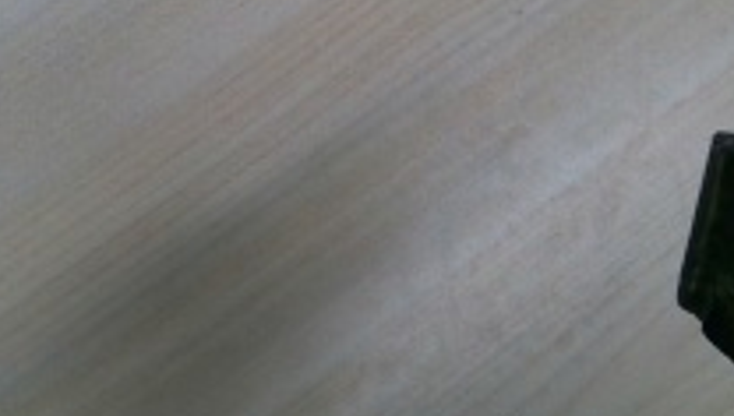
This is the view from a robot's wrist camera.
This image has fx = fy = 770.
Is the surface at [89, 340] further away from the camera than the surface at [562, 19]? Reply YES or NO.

NO.

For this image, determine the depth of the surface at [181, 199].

About 140 millimetres.

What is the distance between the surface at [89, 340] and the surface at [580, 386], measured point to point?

About 96 millimetres.

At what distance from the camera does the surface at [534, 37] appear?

About 159 millimetres.

